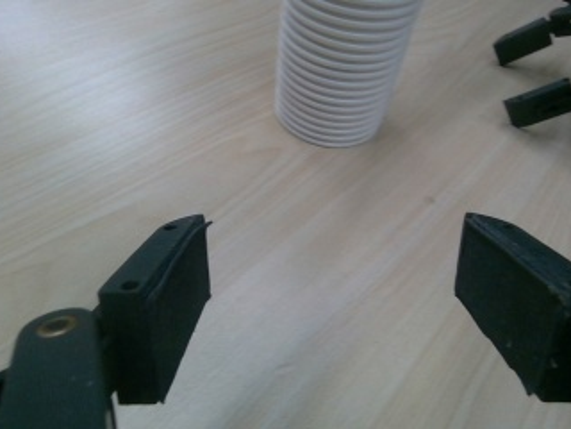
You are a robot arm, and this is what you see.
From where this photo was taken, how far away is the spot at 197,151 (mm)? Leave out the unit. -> 230
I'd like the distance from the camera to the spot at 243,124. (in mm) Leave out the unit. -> 249
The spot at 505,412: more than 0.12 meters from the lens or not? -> Yes.
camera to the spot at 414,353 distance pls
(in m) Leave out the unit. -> 0.168
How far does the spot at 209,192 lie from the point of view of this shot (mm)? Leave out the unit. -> 212
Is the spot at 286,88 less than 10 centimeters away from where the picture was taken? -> No.
